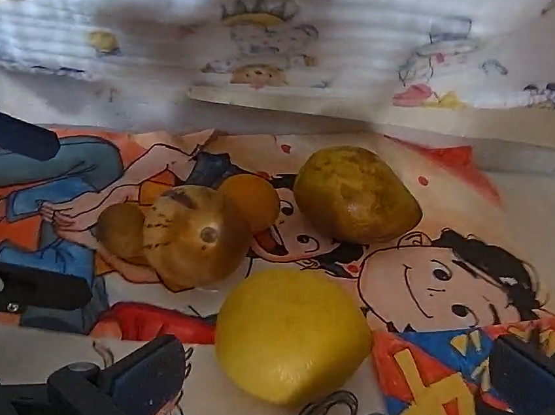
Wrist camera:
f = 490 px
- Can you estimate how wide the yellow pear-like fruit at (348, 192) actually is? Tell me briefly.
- Maybe 5.2 cm.
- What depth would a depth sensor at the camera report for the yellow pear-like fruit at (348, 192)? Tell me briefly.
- 25.5 cm.
